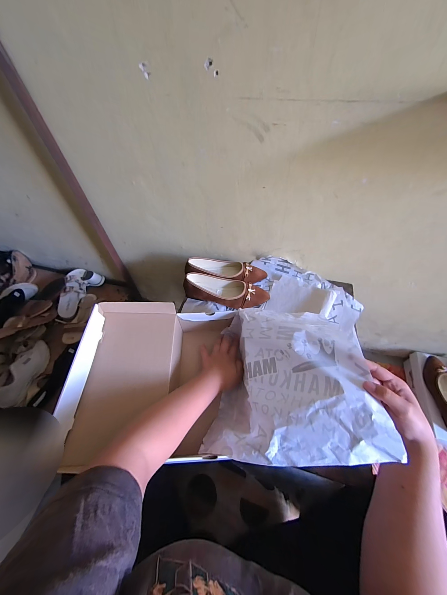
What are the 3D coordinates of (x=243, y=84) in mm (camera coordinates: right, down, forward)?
(36, -382, 391)

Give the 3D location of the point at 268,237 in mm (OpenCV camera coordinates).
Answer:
(127, -169, 621)

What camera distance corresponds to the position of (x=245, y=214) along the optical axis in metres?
0.585

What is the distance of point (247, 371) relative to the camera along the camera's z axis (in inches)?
16.98

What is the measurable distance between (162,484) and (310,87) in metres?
0.813

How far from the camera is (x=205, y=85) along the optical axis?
40.7cm

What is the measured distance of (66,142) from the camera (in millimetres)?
565

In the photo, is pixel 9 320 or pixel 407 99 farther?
pixel 9 320

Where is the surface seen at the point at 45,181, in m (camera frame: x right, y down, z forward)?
(-0.579, -0.379, 0.711)

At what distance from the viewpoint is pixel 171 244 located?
75.5 centimetres

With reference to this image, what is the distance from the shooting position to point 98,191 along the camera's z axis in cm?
65.4

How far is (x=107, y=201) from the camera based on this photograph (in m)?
0.675

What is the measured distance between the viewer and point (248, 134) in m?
0.449

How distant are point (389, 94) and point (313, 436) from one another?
53.6cm

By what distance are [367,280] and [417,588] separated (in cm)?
58.5

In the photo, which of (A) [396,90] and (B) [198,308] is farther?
(B) [198,308]

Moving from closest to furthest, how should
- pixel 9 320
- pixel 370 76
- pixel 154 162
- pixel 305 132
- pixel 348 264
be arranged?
pixel 370 76, pixel 305 132, pixel 154 162, pixel 348 264, pixel 9 320

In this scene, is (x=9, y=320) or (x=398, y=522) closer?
(x=398, y=522)

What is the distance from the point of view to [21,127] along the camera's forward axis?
0.596 m

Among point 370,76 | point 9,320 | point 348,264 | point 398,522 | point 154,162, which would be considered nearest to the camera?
point 398,522

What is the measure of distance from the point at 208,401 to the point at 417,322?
728mm

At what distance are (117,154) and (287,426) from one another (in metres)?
0.710

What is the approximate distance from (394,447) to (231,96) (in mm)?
623
